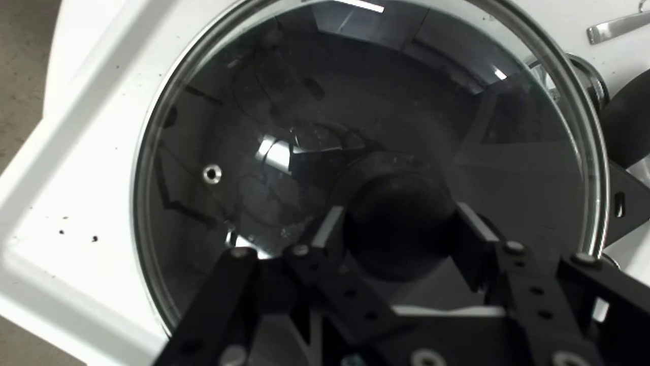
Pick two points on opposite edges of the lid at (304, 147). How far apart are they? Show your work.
Physical size ≈ 24.8 cm
Opposite edges: (136, 178), (587, 96)
Size in pixels = √((587 − 136)² + (178 − 96)²) = 458 px
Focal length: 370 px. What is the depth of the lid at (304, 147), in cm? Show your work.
Distance = focal length × physical size ÷ size in pixels = 370 × 24.8 ÷ 458 = 20.0 cm
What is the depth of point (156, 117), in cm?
19.3
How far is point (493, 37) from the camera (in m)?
0.205
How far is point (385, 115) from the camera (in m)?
0.203
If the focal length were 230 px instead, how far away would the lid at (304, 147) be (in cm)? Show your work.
Distance = focal length × physical size ÷ size in pixels = 230 × 24.8 ÷ 458 = 12.5 cm
